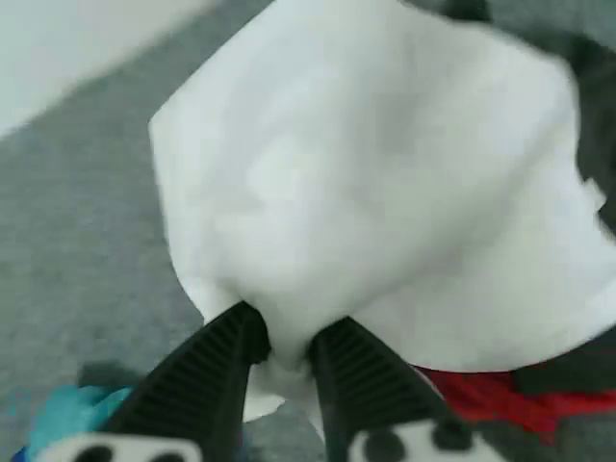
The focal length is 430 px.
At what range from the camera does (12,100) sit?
346mm

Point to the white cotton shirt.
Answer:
[385,192]

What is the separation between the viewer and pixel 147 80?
0.35 meters

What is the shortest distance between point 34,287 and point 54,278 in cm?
1.9

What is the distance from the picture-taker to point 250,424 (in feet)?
0.96

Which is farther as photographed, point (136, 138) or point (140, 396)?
point (136, 138)

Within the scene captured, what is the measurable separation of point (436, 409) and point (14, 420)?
37.0 centimetres

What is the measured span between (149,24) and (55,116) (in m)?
0.11

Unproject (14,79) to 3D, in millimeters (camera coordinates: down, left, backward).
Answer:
(-116, 222, -330)

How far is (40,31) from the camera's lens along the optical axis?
1.000ft

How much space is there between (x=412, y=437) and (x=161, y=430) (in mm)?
45

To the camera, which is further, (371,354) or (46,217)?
(46,217)

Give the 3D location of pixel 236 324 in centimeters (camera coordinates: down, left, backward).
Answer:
(2.5, 1.9, -11.7)

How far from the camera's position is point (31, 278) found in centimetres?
34.8

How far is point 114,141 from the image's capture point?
1.146 feet

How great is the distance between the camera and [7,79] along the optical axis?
32.7 centimetres

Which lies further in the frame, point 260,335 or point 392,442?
point 260,335

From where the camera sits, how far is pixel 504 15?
29.6cm
